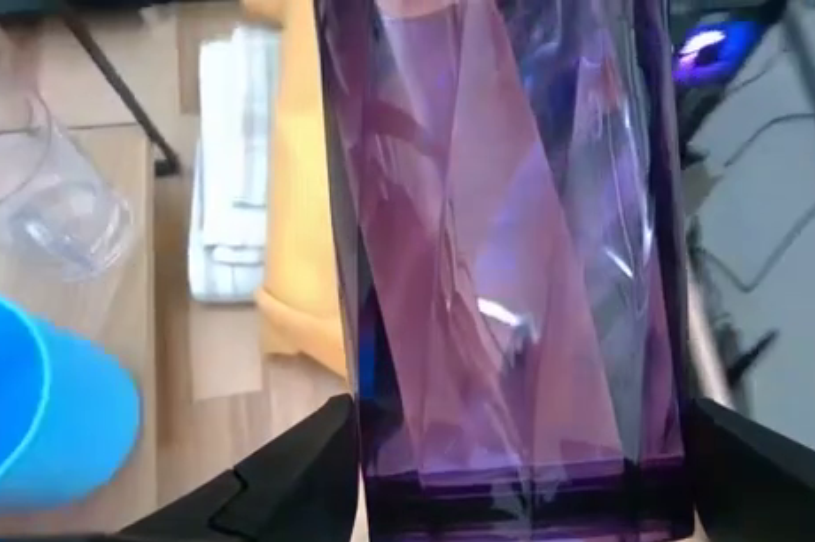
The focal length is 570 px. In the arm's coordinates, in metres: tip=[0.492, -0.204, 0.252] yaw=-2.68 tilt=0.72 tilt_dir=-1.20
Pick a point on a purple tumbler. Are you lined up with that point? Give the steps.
Purple tumbler: pixel (500, 117)
Going straight down, the gripper lands at: (535, 419)
Gap right in the picture: about -0.011 m
Gap up in the picture: about 0.038 m
Picture right, in the arm's axes = (cos(yaw), sin(yaw)) = (cos(-2.68), sin(-2.68)) = (-0.895, -0.445)
Picture up, in the arm's axes = (-sin(yaw), cos(yaw)) = (0.445, -0.895)
Move = gap right * picture right + gap up * picture up = -0.011 * (-0.895, -0.445) + 0.038 * (0.445, -0.895) = (0.027, -0.029) m
Goal = tip + move = (0.492, -0.204) + (0.027, -0.029) = (0.519, -0.233) m
Distance to move = sqrt(0.027^2 + (-0.029)^2) = 0.040 m
Lined up (within 0.02 m)? 0.040 >= 0.02, so no
